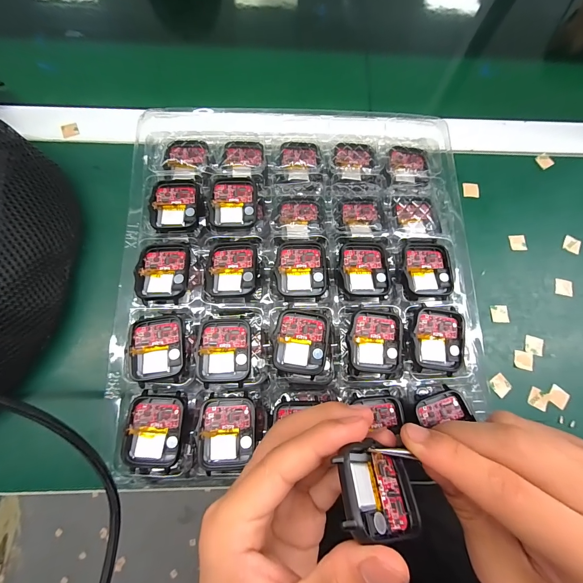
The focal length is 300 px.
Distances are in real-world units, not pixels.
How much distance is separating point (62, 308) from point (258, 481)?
0.702 feet

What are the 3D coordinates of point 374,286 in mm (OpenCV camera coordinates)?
(64, -4, 229)

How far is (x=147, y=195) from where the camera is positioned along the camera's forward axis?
9.44 inches

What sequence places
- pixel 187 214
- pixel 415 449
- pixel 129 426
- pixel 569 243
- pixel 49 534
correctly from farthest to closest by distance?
pixel 49 534
pixel 569 243
pixel 187 214
pixel 129 426
pixel 415 449

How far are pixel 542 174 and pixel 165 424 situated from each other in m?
0.414

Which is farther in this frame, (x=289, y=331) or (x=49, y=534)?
(x=49, y=534)

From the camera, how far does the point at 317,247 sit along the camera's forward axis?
23.3 centimetres

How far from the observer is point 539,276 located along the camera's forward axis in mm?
280

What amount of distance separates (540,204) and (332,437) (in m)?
0.316

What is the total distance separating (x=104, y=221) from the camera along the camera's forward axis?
0.911 feet

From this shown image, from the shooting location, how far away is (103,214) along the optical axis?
0.278 metres

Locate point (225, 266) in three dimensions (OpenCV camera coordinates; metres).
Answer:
(-0.051, -0.019, 0.229)

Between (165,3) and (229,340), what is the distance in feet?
3.131

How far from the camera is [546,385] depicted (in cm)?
25.3

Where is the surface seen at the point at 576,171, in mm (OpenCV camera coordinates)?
(287, -121, 302)

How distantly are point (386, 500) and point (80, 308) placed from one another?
0.871 feet

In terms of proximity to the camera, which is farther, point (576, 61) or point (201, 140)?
point (576, 61)

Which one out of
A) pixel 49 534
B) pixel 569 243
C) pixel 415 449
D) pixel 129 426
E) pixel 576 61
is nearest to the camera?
pixel 415 449

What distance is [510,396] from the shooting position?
0.249 meters

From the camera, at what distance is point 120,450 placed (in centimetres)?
19.3

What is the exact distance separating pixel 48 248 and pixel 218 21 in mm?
933

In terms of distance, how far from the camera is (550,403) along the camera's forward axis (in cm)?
24.8

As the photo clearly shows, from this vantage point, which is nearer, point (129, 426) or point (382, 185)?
point (129, 426)
